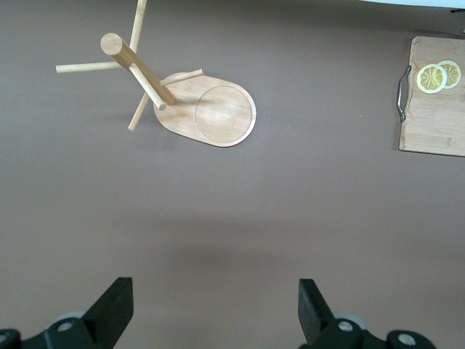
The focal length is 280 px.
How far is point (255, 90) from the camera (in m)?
0.599
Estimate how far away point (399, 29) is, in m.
0.587
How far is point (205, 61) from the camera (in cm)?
59.5
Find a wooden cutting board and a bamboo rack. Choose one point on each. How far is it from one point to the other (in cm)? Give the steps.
Wooden cutting board: pixel (435, 123), depth ≈ 58.3 cm
Bamboo rack: pixel (218, 113), depth ≈ 59.2 cm
Offset across the image ≈ 45.5 cm
Depth offset = 59.2 - 58.3 = 0.9 cm
Total distance = sqrt(offset across the image^2 + depth offset^2) = sqrt(45.5^2 + 0.9^2) = 45.5 cm
